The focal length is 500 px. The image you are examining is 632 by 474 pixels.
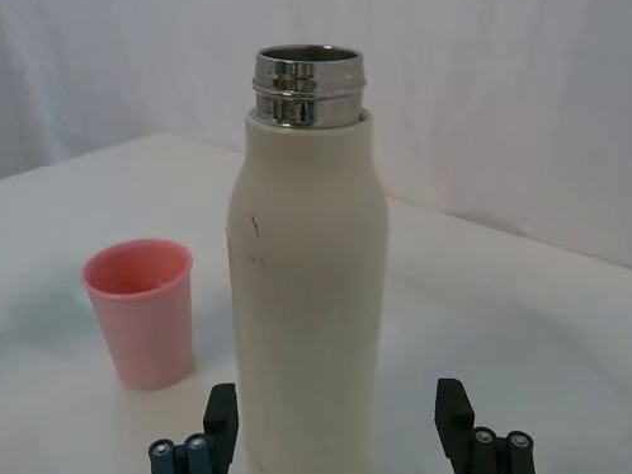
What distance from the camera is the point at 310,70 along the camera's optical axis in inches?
6.19

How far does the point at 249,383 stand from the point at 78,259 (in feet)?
1.066

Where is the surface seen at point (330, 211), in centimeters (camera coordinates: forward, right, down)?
(17.5, 0.5, -0.9)

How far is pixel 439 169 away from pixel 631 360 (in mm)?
265

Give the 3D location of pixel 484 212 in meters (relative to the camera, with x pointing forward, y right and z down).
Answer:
(0.537, 0.181, -0.026)

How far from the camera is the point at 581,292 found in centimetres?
43.6

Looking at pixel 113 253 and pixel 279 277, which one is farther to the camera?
pixel 113 253

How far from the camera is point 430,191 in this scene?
0.566m

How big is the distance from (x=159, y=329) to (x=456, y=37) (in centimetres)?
37.7

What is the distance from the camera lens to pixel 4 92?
947 millimetres

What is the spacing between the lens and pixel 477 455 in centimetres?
14.3

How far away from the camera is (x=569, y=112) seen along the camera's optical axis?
0.443 m

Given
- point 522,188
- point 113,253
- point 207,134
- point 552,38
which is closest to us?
point 113,253

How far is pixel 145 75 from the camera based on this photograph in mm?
758

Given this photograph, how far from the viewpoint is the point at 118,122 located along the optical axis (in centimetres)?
85.2

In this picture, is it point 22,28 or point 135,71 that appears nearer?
point 135,71

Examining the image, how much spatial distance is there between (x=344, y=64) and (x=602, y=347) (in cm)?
32.9

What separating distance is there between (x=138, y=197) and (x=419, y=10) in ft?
1.237

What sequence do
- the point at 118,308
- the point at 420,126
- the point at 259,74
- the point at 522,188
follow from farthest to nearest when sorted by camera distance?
the point at 420,126, the point at 522,188, the point at 118,308, the point at 259,74

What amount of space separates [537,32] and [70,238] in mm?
489

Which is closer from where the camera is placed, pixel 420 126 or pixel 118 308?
pixel 118 308

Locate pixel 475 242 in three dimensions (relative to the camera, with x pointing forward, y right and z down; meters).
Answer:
(0.514, 0.164, 0.005)

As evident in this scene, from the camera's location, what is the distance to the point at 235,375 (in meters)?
0.346
